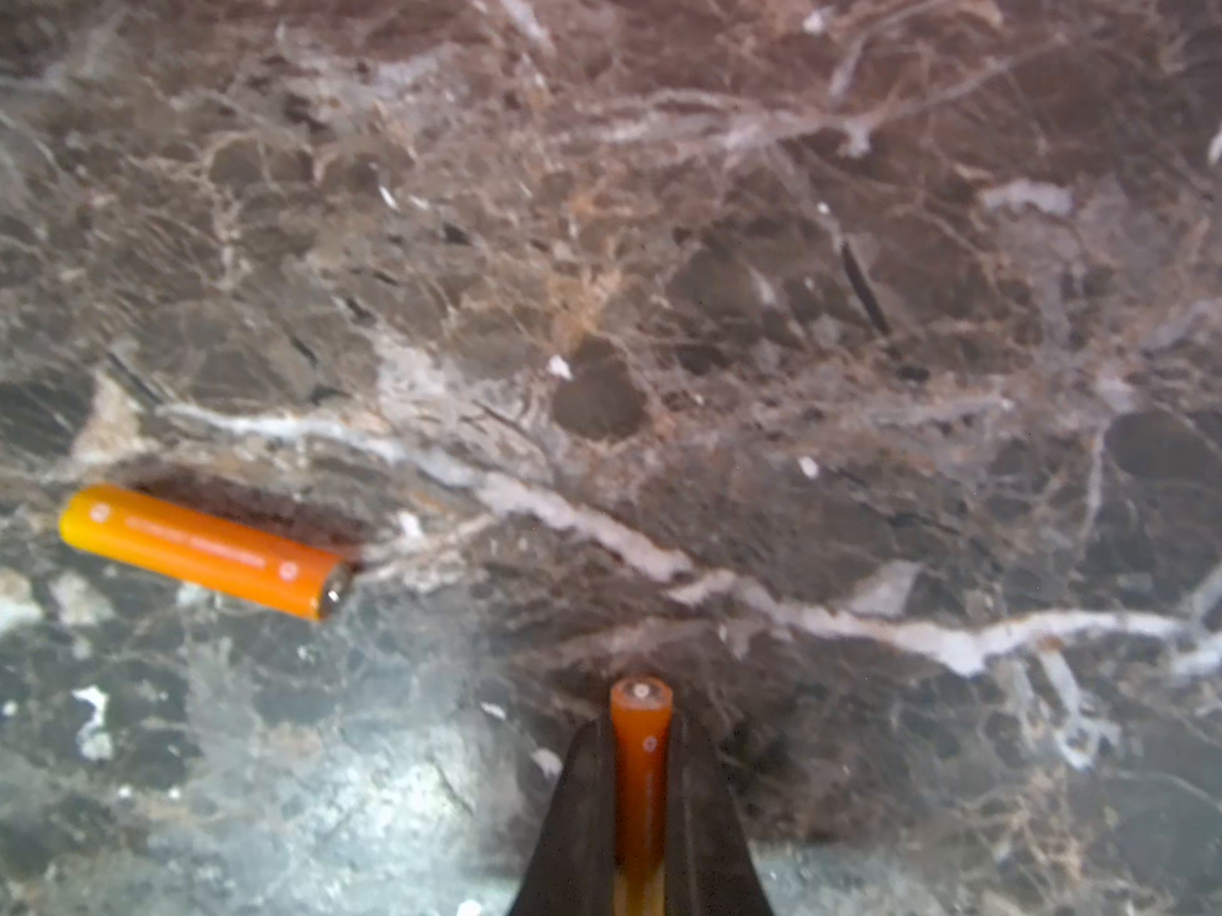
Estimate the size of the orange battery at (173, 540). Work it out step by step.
Actual size ≈ 4.5 cm
Edges: (66, 508), (345, 593)
Size in the image = √((345 - 66)² + (593 - 508)²) = 292 px
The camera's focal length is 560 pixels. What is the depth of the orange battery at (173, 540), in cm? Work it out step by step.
Distance = focal length × actual size / size in the image = 560 × 4.5 / 292 = 8.6 cm
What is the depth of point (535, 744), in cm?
9.9
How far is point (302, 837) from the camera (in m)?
0.100
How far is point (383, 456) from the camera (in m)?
0.098
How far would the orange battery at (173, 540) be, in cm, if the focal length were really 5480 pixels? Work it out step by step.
Distance = focal length × actual size / size in the image = 5480 × 4.5 / 292 = 84.5 cm
